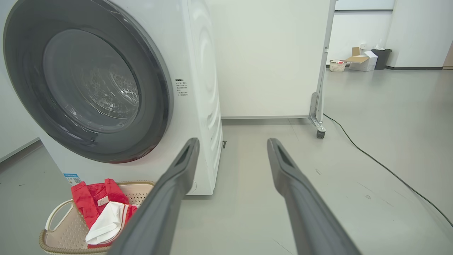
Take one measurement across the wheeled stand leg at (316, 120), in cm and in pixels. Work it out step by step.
Actual span ≈ 27.9 cm
Opposite edges: (311, 97), (320, 138)
Span in the image = sqrt((320 - 311)^2 + (138 - 97)^2) = 42 px
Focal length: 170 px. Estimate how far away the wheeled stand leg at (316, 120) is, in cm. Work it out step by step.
Depth = focal length * actual span / span in the image = 170 * 27.9 / 42 = 112.9 cm
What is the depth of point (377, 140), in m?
0.995
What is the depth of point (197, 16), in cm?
51.2
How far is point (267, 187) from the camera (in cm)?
76.3
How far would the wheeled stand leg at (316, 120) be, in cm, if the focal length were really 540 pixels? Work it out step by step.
Depth = focal length * actual span / span in the image = 540 * 27.9 / 42 = 358.7 cm
